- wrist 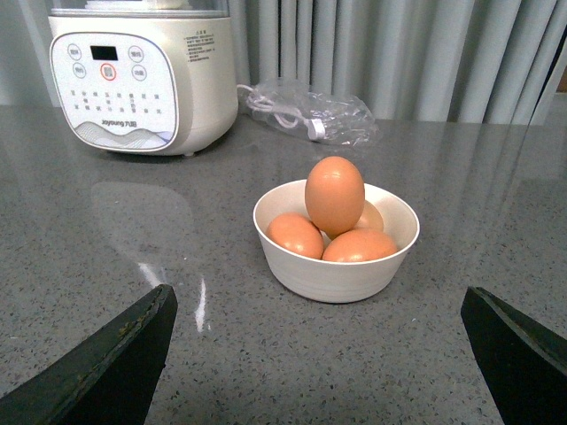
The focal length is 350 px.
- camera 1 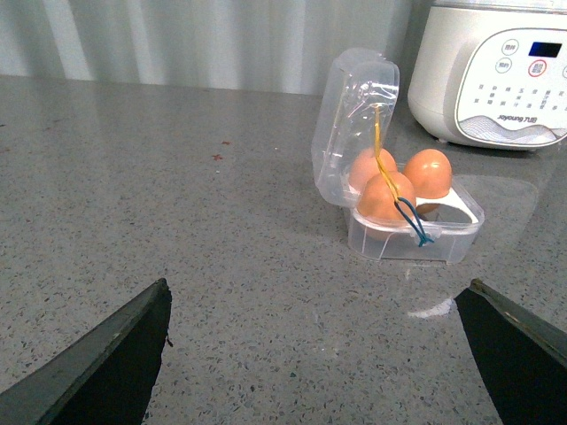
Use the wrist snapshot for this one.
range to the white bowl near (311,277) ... 22.4 centimeters
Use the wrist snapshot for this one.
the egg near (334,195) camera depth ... 23.3 centimeters
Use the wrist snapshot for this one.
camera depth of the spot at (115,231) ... 31.8 centimeters
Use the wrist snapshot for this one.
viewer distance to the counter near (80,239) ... 30.6 centimeters
